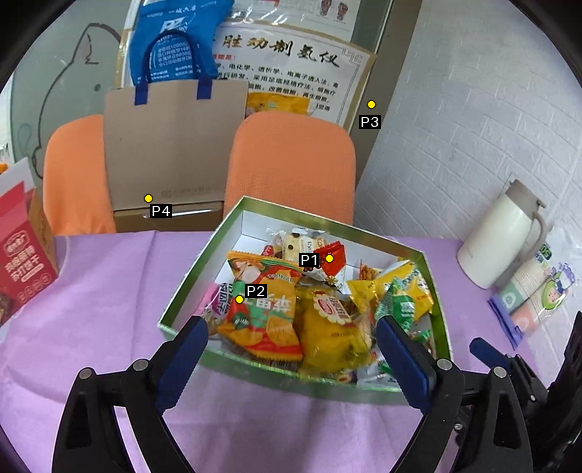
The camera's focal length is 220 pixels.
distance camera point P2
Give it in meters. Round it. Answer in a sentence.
Relative to the camera, point P2 sits at a depth of 0.18 m.

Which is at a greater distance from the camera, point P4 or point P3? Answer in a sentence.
Between point P4 and point P3, the object deeper in the scene is point P3.

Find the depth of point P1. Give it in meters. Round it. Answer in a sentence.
In this image, the depth of point P1 is roughly 0.23 m.

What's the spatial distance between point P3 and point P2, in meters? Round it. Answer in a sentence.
A straight line from point P3 to point P2 would be 0.95 m long.

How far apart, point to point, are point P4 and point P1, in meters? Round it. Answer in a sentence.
The actual distance between point P4 and point P1 is close to 0.61 m.

